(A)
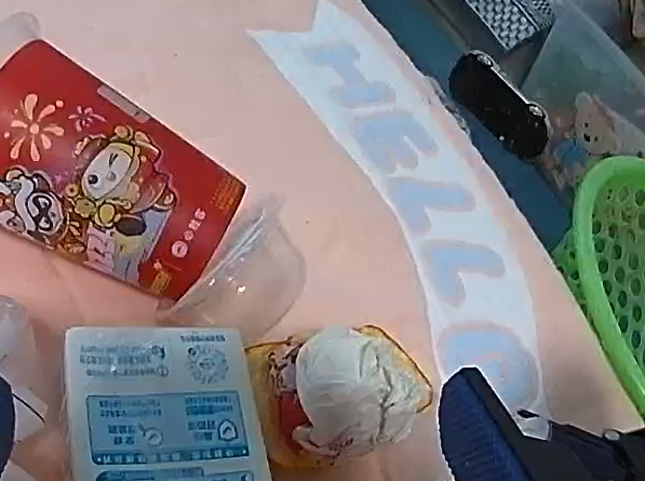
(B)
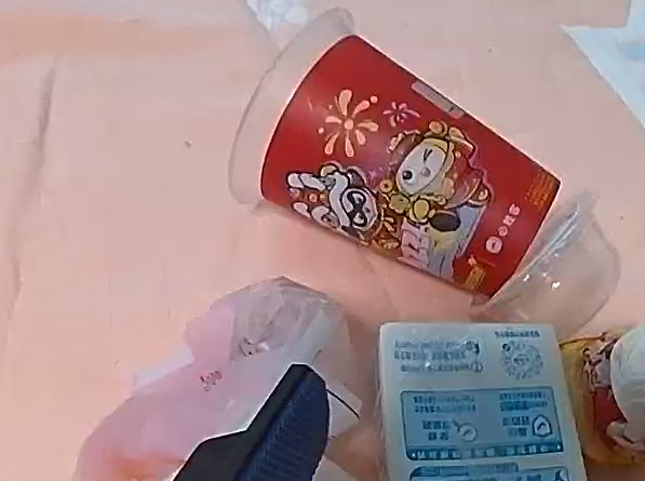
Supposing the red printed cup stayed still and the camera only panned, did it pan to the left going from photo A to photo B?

yes

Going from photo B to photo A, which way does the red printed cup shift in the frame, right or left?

left

